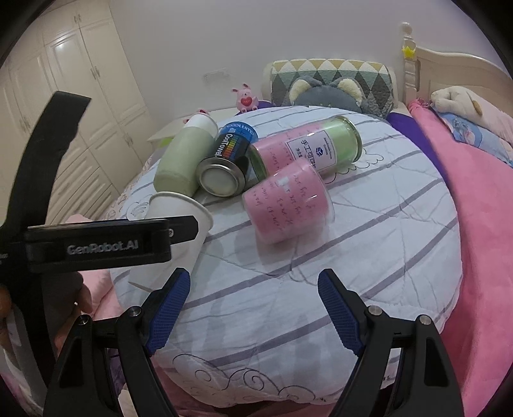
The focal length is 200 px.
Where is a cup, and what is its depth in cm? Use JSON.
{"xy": [166, 203], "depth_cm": 16.4}
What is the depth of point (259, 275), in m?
0.168
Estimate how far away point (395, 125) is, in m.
0.571
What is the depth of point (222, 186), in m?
0.235
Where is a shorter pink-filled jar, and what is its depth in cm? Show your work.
Position in the image: (291, 203)
Edges: (250, 219), (325, 186)
Apparent size = sqrt((325 - 250)^2 + (219 - 186)^2) = 82 px
Real size: about 6.6 cm
Depth = focal length * real size / apparent size = 200 * 6.6 / 82 = 16.1 cm
